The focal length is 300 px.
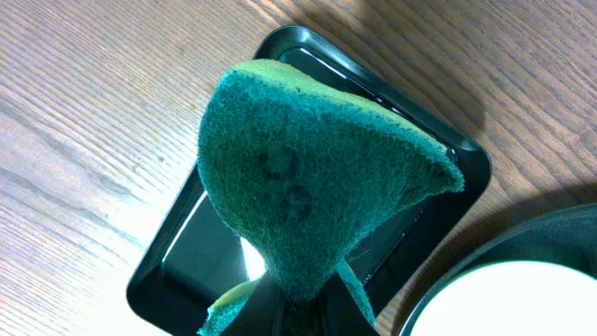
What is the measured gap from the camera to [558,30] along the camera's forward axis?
0.227 metres

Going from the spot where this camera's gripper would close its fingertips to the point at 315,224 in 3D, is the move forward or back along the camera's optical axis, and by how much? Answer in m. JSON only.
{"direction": "back", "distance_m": 0.025}

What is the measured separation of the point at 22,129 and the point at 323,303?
33.3 centimetres

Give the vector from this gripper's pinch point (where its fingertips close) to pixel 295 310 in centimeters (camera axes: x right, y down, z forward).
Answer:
(0.0, 0.1, -2.2)

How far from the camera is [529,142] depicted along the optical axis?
246 millimetres

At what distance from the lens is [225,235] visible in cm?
28.0

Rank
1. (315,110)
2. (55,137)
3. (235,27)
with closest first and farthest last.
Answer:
(315,110) → (235,27) → (55,137)

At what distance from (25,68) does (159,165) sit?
13.9cm

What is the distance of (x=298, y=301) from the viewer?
0.240 feet

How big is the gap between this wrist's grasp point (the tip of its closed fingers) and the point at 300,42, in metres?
0.185

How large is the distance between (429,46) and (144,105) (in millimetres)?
240

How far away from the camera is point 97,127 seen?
266mm

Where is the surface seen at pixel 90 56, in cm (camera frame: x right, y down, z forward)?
(-17.7, -9.4, 25.3)

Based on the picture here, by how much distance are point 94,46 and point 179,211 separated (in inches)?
6.11

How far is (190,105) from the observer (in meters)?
0.257

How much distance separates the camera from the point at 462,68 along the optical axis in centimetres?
23.7

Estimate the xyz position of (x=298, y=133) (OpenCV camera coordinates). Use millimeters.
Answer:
(0, -8, 67)

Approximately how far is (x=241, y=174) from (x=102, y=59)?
255mm

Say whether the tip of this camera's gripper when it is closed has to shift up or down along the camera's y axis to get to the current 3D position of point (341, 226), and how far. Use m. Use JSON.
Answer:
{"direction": "up", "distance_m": 0.020}

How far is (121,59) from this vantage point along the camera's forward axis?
252mm

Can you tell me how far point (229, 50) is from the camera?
24.5 centimetres

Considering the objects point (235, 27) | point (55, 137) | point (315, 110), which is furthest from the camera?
point (55, 137)

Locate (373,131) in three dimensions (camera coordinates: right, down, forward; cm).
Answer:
(1.6, -0.8, 6.8)

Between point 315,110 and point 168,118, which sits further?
point 168,118

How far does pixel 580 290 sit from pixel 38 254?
50.8 cm

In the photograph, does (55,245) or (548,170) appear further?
(55,245)
